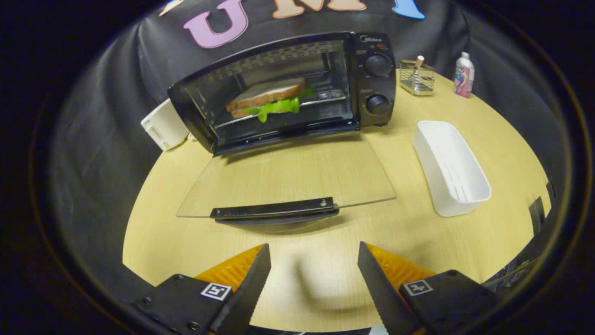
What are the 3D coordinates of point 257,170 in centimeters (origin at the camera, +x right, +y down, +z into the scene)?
(-6.6, 0.5, 28.7)

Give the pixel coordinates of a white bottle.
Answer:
(464, 75)

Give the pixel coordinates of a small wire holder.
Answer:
(417, 79)

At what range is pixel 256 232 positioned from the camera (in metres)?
0.217

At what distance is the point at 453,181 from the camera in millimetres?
178

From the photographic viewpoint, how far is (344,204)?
0.212 meters

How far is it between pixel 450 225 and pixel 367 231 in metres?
0.117

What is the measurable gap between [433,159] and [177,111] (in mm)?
387

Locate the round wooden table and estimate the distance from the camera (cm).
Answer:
(311, 295), 14.6 cm

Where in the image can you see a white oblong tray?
(453, 168)

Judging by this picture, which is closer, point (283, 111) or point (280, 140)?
point (283, 111)

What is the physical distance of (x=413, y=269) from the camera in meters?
0.073

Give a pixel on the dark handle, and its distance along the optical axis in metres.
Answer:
(273,210), 0.161 metres

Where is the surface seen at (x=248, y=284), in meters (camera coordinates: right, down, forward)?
(-0.031, 0.076, 0.077)

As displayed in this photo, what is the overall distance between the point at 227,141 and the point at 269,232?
19.9 centimetres

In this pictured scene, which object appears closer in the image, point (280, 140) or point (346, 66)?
point (346, 66)

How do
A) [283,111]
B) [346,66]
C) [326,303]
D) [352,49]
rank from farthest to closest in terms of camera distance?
1. [283,111]
2. [346,66]
3. [352,49]
4. [326,303]

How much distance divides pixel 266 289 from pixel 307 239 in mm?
92

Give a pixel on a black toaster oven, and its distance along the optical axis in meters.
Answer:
(367, 80), 0.194 meters

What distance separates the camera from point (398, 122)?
0.290m

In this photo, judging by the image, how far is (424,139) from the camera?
0.186 m

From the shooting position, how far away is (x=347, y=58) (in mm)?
177

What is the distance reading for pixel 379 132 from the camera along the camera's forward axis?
279 mm
